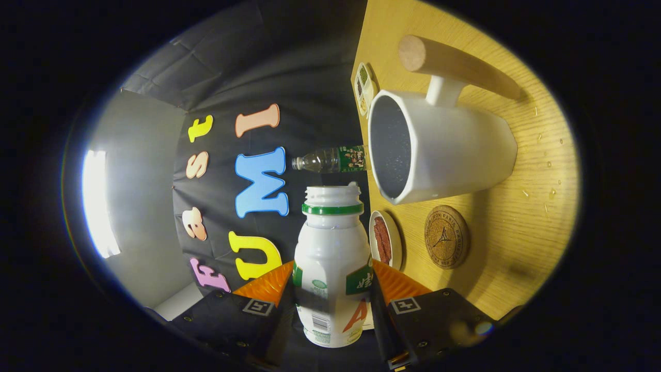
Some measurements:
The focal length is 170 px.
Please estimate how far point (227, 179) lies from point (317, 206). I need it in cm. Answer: 82.5
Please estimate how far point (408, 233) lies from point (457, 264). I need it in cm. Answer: 15.8
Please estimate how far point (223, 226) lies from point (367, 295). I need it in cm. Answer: 88.2
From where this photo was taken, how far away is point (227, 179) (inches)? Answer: 28.4
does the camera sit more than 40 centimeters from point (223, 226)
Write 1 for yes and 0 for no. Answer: 1
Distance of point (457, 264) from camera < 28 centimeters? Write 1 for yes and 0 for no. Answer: 1
